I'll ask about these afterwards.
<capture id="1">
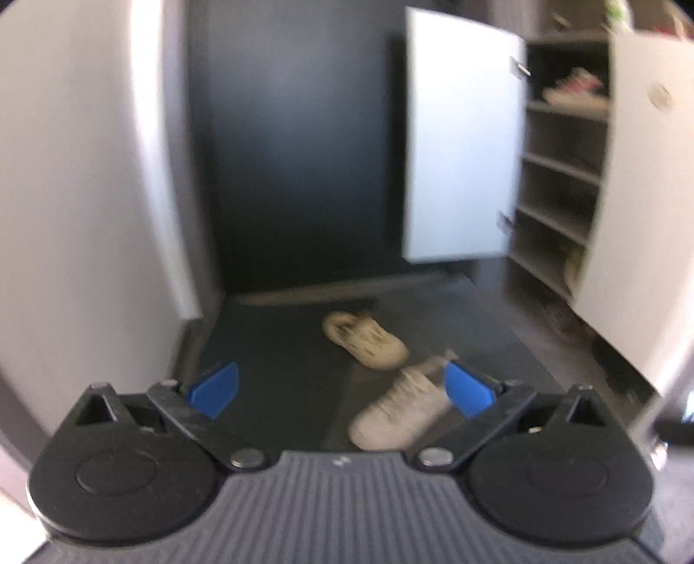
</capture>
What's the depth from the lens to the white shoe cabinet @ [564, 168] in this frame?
70.6 cm
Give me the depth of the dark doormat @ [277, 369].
83.0 cm
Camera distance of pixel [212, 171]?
91.8 cm
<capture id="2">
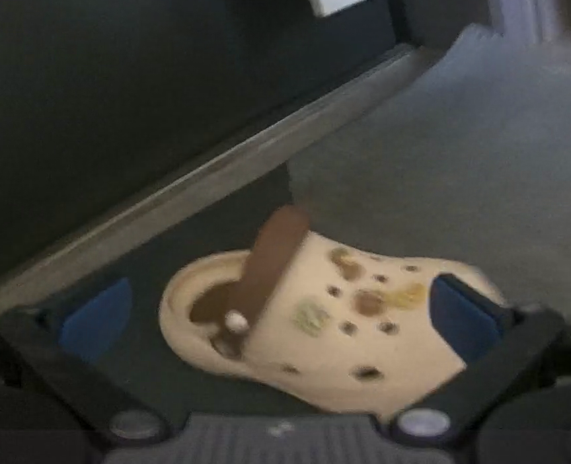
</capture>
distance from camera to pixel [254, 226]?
50.3 cm
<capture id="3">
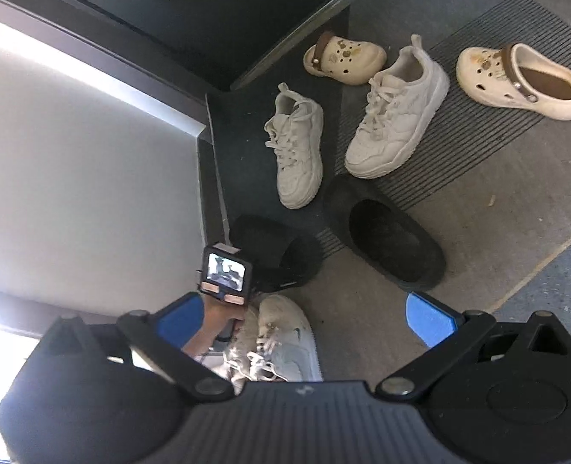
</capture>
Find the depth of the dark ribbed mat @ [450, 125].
50.7 cm
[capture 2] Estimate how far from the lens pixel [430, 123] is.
54.5 cm
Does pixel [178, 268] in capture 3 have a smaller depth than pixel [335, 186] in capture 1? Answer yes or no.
yes
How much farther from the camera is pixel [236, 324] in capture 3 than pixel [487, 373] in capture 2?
44.8 cm
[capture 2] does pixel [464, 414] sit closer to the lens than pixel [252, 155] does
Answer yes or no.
yes
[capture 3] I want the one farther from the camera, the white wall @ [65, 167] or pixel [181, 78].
pixel [181, 78]
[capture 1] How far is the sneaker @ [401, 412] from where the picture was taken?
63.1 cm
